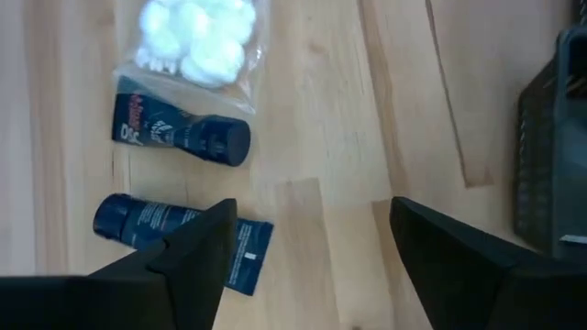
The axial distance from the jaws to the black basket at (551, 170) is 24 mm.
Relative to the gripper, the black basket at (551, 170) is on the right.
